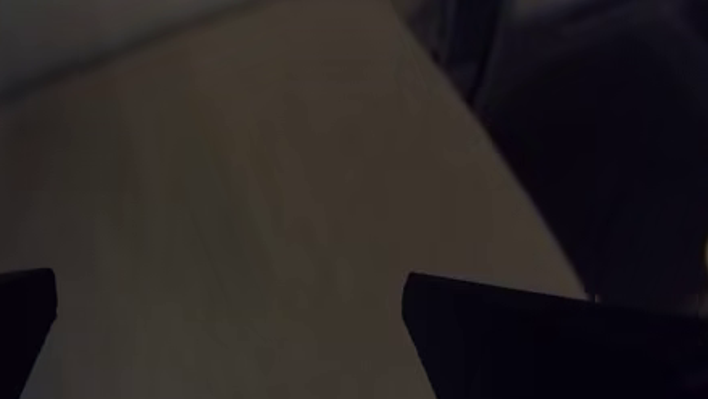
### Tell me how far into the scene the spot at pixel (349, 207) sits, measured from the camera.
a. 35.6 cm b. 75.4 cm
a

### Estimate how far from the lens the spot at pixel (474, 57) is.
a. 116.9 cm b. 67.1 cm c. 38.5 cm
b

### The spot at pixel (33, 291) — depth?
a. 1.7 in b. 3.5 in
b

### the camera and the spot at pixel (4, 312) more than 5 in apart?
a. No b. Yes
a

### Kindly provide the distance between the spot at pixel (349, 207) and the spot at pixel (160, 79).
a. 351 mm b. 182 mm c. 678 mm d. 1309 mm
b

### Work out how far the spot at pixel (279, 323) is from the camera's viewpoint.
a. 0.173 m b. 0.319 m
b

